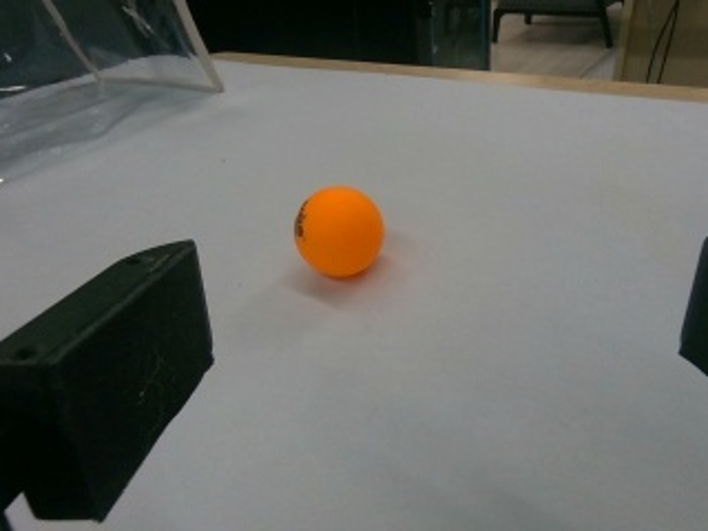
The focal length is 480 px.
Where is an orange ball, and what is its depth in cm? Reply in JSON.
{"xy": [339, 231], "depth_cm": 20.3}
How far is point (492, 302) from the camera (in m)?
0.20
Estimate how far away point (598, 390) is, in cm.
16.1
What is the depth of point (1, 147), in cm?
41.0
